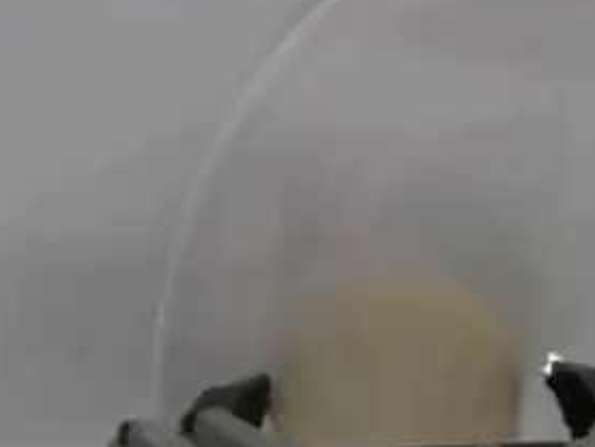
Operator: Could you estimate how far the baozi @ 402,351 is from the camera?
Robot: Around 23.1 cm.
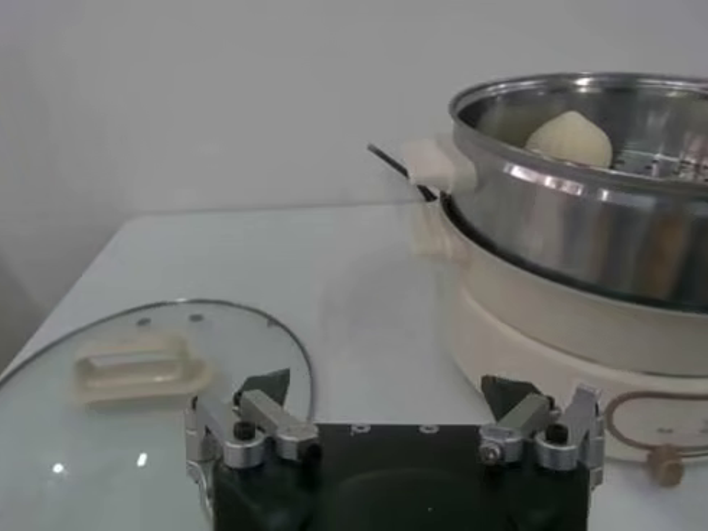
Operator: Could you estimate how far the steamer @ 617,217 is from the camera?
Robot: Around 23.4 cm.
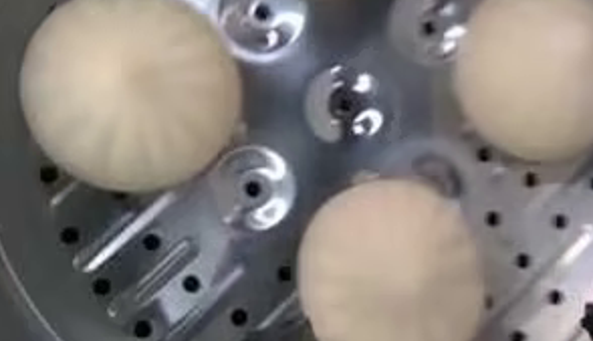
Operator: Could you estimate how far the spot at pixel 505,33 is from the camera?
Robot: Around 24.8 cm.
